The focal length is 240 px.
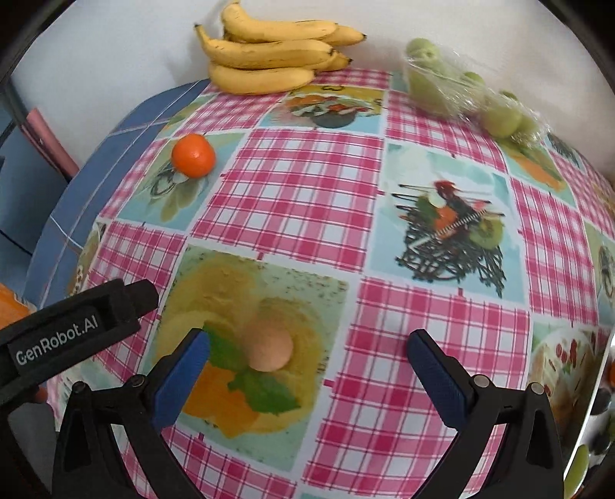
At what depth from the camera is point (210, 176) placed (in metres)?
0.183

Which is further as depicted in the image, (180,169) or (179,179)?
(179,179)

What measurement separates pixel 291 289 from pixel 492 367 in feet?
0.427

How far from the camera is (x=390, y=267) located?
0.129 m

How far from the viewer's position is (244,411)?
4.20 inches

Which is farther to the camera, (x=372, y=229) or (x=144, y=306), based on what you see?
(x=372, y=229)

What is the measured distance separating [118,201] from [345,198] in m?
0.246

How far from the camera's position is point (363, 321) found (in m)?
0.120

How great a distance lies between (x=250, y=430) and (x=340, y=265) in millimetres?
108

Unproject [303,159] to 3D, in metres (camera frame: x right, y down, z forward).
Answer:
(-0.003, -0.082, 0.173)

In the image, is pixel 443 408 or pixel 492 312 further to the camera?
pixel 492 312

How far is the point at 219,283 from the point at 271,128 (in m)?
0.153

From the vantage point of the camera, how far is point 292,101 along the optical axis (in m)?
0.220

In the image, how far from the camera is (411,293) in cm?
12.1

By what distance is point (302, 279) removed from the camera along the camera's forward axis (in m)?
0.134

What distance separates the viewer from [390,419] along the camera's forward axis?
0.315 ft

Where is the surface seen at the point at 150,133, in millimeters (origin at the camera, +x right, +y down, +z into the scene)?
(-234, -196, 257)

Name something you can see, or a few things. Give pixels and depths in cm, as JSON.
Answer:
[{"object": "small tan fruit", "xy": [269, 350], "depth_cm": 10.1}, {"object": "orange", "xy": [193, 154], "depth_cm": 15.8}]
